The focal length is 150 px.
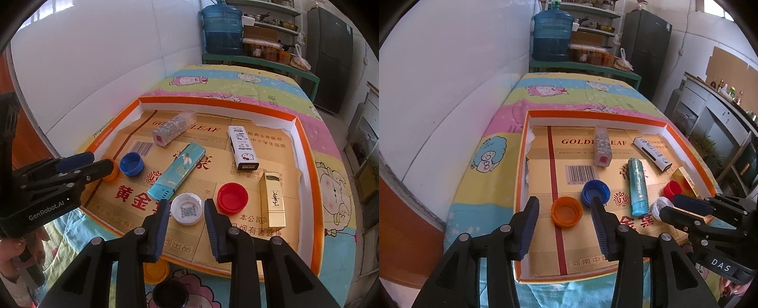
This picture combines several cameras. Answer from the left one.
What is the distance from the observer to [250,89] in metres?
0.322

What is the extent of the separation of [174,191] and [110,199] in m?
0.082

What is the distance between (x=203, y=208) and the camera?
136mm

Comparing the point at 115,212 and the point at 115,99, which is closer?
the point at 115,212

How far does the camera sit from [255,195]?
14.2cm

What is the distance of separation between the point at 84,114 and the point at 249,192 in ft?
1.065

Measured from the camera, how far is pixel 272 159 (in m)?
0.167

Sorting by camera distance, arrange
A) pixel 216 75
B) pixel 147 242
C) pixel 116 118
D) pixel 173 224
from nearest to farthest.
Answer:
1. pixel 147 242
2. pixel 173 224
3. pixel 116 118
4. pixel 216 75

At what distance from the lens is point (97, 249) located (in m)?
0.057

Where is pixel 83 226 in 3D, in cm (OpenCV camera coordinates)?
(-13.0, 7.6, 13.4)

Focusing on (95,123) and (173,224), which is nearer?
(173,224)

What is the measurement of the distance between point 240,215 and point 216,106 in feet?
0.583

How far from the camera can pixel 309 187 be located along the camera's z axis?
0.399ft

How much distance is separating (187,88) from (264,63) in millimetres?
700

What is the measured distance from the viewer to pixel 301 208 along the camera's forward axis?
4.81 inches

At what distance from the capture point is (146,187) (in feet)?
0.536

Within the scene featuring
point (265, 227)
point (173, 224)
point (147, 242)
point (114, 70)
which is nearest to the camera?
point (147, 242)

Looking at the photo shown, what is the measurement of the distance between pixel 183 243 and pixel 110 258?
75 mm

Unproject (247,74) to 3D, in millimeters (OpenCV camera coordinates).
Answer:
(216, -336, 425)

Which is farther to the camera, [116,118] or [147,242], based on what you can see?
[116,118]

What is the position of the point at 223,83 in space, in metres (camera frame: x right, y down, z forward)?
(0.100, -0.233, 0.356)

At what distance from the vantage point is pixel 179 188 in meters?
0.157

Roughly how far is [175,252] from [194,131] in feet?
0.548
